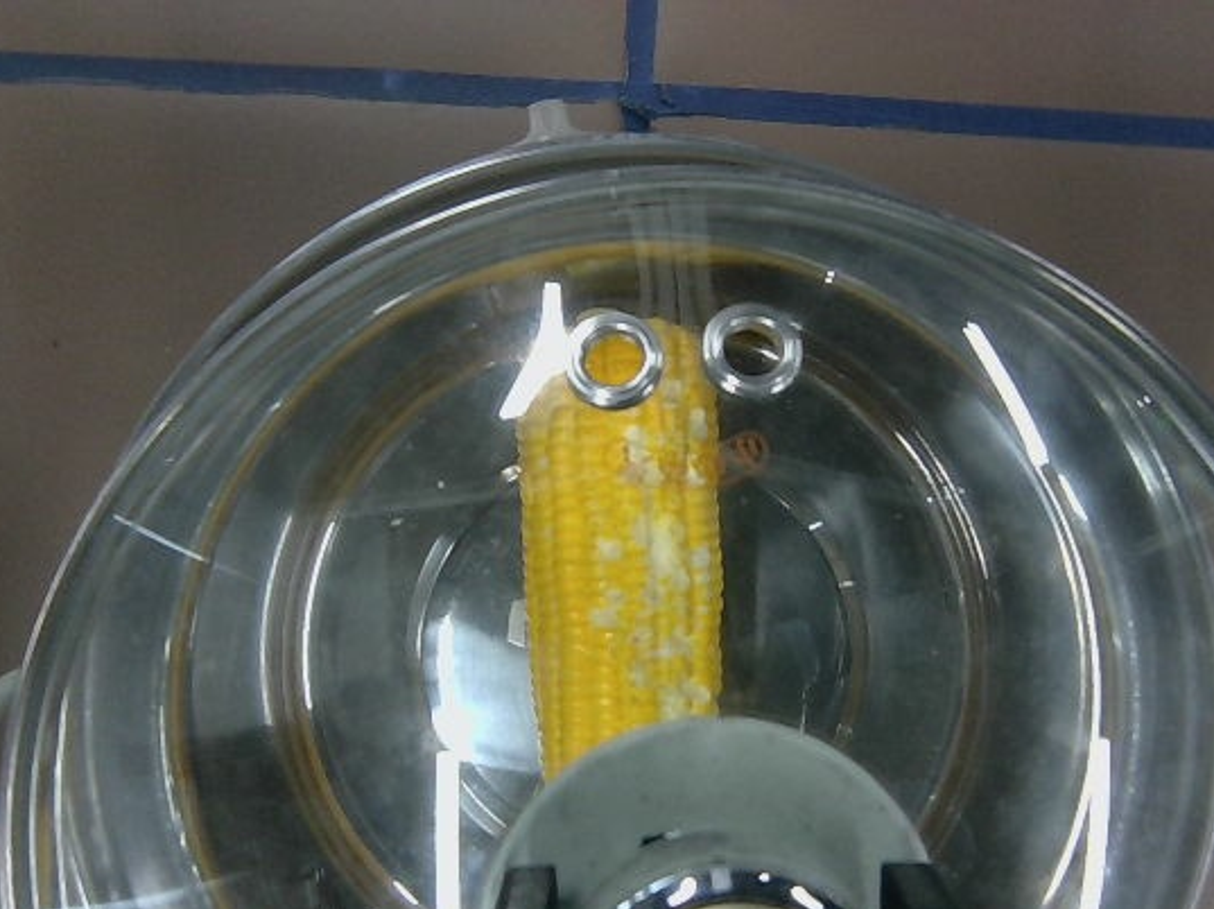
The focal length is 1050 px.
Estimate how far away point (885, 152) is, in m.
0.341
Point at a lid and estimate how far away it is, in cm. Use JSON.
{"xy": [618, 430], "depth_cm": 22.2}
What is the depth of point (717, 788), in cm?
15.5
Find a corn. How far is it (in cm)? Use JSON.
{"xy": [618, 485], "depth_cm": 22.6}
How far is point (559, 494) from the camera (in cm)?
22.6
